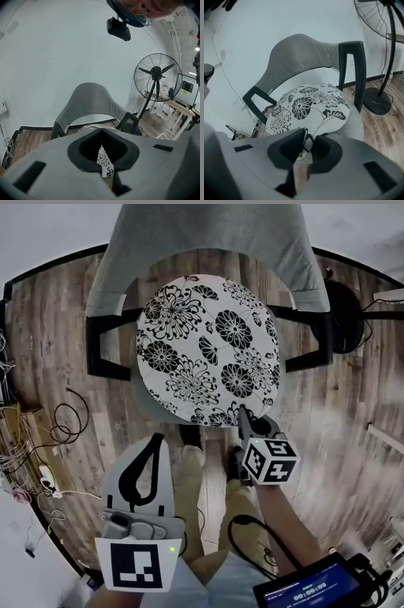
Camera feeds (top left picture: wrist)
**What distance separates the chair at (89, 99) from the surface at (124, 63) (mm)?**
832 millimetres

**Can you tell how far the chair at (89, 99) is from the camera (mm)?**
471 millimetres

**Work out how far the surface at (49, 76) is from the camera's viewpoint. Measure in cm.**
53.7 centimetres

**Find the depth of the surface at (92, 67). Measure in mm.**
686 millimetres

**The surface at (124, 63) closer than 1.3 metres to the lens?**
Yes

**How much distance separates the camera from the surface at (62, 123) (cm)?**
28.8 centimetres

